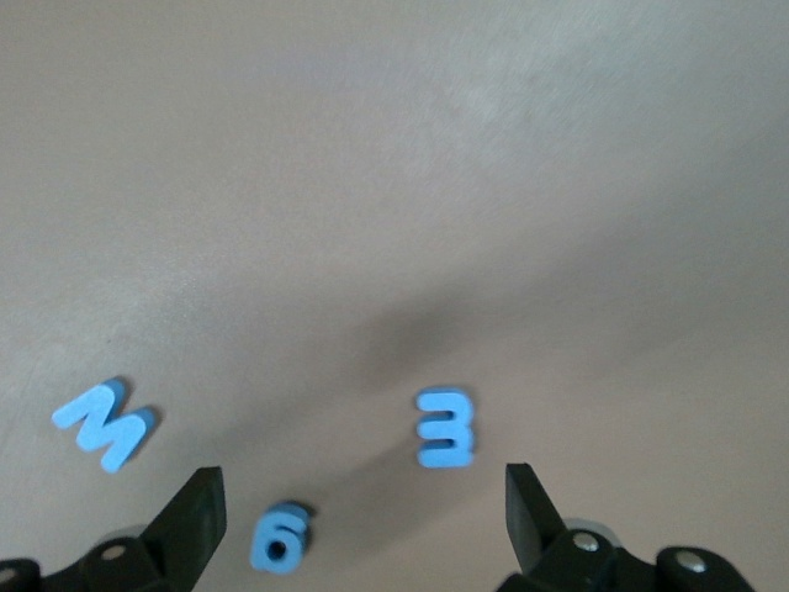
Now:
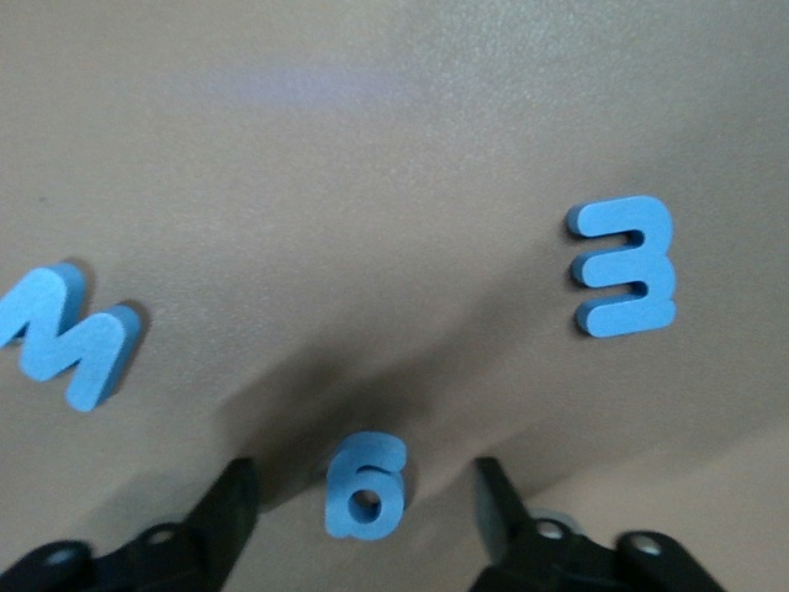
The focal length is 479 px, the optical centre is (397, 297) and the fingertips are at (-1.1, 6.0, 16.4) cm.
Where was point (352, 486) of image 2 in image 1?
[270, 537]
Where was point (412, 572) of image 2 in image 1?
out of view
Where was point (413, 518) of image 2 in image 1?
[308, 562]
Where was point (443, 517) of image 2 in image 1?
[327, 564]
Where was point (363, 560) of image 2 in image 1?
[272, 586]
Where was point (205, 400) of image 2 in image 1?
[185, 471]
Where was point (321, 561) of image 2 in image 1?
[244, 587]
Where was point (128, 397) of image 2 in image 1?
[138, 464]
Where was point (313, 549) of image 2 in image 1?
[240, 577]
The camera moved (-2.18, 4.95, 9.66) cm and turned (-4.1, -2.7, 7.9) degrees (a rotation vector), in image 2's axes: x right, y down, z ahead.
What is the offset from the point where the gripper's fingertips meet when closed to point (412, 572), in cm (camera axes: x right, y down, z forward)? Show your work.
Same point in image 1: out of view, so can't triangulate
Estimated depth ≈ 15.8 cm
Right of the camera = (x − centre x) × depth / focal length = (412 − 397) × 15.8 / 479 = 0.5 cm
Down from the camera = (y − centre y) × depth / focal length = (572 − 297) × 15.8 / 479 = 9.1 cm
From the fingertips = (right, down, depth) − fingertips = (0.5, 9.1, 15.8) − (-1.1, 6.0, 16.4) = (1.6, 3.1, -0.6) cm
Would closing now pinch that exact spot? no
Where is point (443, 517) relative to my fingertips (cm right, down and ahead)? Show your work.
Same point in image 1: (327, 564)
Lens distortion: small
Corrected for the turn = (327, 564) rotated by (4.1, 2.7, -7.9) degrees = (385, 525)
Shift in x = 385 − 443 = -58 px
Pixels from centre = 385 − 397 = -12 px
Depth = (focal length × move right − pixels from centre × move ahead) / shift = (479 × (-2.18) − (-12) × 9.66) / (-58) = (-1044.22 − (-115.92)) / (-58) = -928.3 / (-58) = 16.0 cm
Right of the camera = (x − centre x) × depth / focal length = (443 − 397) × 16.0 / 479 = 1.5 cm
Down from the camera = (y − centre y) × depth / focal length = (517 − 297) × 16.0 / 479 = 7.3 cm
From the fingertips = (right, down, depth) − fingertips = (1.5, 7.3, 16.0) − (-1.1, 6.0, 16.4) = (2.6, 1.3, -0.4) cm
Would closing now pinch that exact spot? maybe
